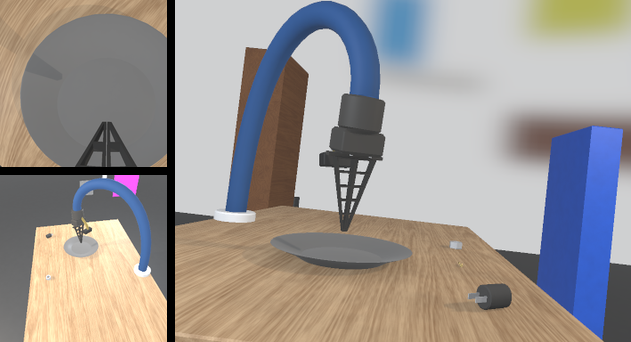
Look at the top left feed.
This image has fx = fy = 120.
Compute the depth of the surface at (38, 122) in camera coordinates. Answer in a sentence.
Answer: The camera is 152mm from the surface at (38, 122).
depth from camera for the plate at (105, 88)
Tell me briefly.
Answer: Roughly 141mm.
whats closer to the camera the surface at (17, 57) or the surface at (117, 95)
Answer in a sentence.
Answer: Pretty sure it's the surface at (117, 95).
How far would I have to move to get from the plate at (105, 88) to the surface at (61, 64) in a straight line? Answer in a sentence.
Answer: It's about 61mm.
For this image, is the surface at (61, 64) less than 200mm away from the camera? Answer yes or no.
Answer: Yes.
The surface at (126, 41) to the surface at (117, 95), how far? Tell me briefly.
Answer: approx 65mm
